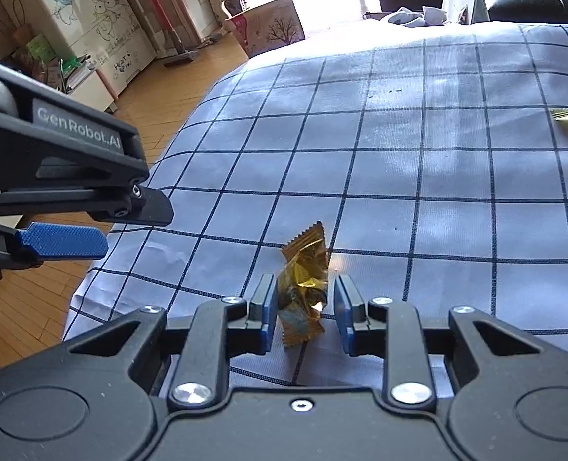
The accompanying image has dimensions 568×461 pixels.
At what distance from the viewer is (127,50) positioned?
2174mm

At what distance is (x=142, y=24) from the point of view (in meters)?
2.201

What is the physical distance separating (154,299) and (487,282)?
0.176 m

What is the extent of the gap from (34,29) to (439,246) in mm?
2527

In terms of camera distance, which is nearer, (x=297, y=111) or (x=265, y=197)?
(x=265, y=197)

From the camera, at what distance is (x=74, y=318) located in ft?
0.744

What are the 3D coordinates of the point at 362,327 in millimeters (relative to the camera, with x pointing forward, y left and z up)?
(93, -20, -25)

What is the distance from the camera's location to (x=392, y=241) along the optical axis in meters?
0.179

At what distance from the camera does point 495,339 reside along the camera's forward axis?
7.4cm

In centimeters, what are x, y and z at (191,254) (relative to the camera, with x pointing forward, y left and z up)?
(21.9, 5.5, -1.5)

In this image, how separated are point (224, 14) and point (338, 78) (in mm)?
2359

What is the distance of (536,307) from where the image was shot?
0.432ft

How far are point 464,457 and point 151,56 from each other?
2826 millimetres

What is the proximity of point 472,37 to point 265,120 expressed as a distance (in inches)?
6.91

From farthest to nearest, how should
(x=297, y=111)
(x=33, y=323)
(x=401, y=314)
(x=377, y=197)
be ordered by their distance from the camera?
(x=33, y=323)
(x=297, y=111)
(x=377, y=197)
(x=401, y=314)

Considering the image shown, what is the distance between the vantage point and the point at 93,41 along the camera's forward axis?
191.4 cm

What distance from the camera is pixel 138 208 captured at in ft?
0.495

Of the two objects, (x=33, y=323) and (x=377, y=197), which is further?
(x=33, y=323)

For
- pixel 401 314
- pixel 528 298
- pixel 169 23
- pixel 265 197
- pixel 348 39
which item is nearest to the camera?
pixel 401 314

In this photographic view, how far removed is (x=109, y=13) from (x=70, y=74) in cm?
61.0

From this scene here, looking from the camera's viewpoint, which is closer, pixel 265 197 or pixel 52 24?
pixel 265 197

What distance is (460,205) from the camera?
0.175 metres

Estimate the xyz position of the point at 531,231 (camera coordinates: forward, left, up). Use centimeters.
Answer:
(15.1, -11.8, -0.3)
